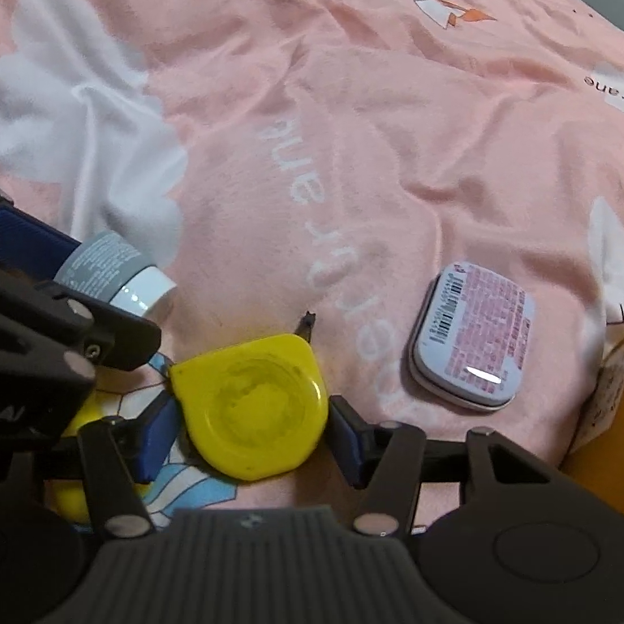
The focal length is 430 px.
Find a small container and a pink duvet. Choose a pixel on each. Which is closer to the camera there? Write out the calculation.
Small container: at (104, 267), depth ≈ 13.8 cm
Pink duvet: at (311, 119), depth ≈ 19.2 cm
Compare the depths: 13.8 < 19.2
Closer: small container
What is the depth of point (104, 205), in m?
0.168
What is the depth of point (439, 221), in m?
0.189
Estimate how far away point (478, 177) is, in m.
0.195
